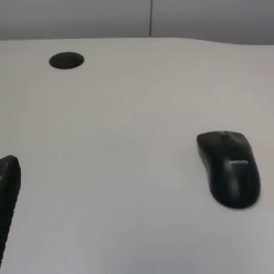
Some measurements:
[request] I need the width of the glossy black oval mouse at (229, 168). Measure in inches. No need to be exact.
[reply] Looks like 2 in.
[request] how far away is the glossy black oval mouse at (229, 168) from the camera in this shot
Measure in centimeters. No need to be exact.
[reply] Estimated at 38 cm.
